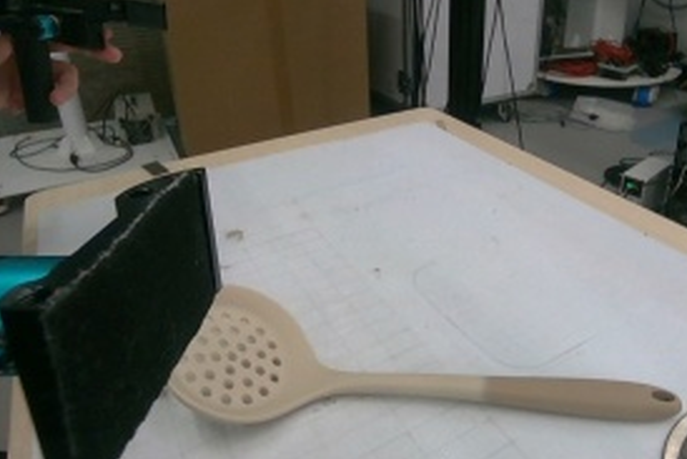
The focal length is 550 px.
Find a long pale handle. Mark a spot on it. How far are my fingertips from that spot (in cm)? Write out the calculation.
Where the fingertips would meet: at (451, 199), depth ≈ 11.2 cm
Long pale handle: at (603, 400), depth ≈ 33.2 cm
Ahead = object depth − fingertip depth = 33.2 − 11.2 = 22.0 cm
Right of the fingertips ≈ 11.0 cm
Down from the fingertips ≈ 13.6 cm
Straight-line distance = √(ahead² + right² + down²) = √(22.0² + 11.0² + 13.6²) = 28.1 cm
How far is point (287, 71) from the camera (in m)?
2.052
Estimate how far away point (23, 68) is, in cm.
42.8
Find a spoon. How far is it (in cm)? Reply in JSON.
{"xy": [251, 374], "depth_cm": 34.9}
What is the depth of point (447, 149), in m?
0.728
